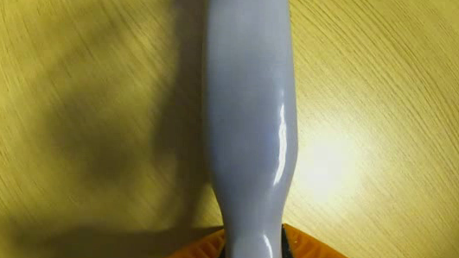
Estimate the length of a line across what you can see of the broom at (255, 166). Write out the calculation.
True size ≈ 3.1 cm
Opposite edges: (209, 169), (294, 165)
Size in the image = √((294 − 209)² + (169 − 165)²) = 85 px
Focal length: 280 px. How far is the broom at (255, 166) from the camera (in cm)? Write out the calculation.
Distance = focal length × true size ÷ size in the image = 280 × 3.1 ÷ 85 = 10.2 cm
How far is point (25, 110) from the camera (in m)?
0.118
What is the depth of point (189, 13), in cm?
14.5
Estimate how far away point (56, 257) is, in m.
0.106
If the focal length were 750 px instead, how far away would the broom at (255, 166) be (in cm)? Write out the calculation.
Distance = focal length × true size ÷ size in the image = 750 × 3.1 ÷ 85 = 27.4 cm
